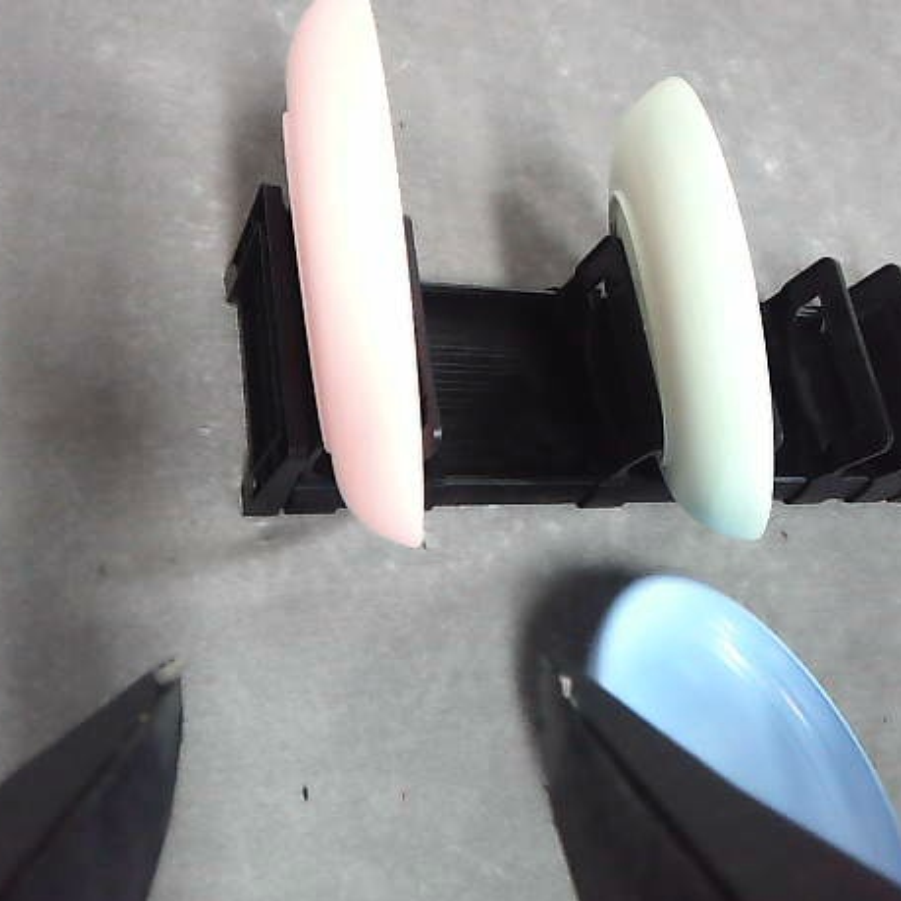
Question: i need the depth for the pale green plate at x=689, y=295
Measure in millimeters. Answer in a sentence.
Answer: Seen from the camera, the pale green plate at x=689, y=295 lies at a depth of 312 millimeters.

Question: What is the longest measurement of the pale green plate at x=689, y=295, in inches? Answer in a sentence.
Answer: The span of the pale green plate at x=689, y=295 along its longest direction is 6.9 inches.

